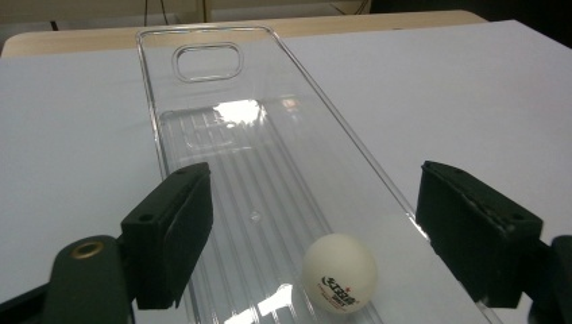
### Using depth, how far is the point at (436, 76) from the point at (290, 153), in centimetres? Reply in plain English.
That's roughly 24.7 cm.

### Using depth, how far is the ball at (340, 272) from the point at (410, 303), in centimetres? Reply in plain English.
That's roughly 6.9 cm.

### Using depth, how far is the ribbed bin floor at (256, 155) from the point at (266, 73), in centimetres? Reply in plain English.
That's roughly 7.9 cm.

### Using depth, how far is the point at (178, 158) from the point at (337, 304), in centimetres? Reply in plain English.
That's roughly 15.6 cm.

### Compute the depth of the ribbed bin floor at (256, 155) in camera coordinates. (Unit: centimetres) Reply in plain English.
Roughly 24.1 cm.

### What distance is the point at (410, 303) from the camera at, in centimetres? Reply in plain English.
The point at (410, 303) sits about 17.9 cm away.

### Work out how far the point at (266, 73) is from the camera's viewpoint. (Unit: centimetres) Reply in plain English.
Close to 26.5 cm.

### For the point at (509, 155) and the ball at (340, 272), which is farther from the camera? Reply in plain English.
The point at (509, 155), I'd say.

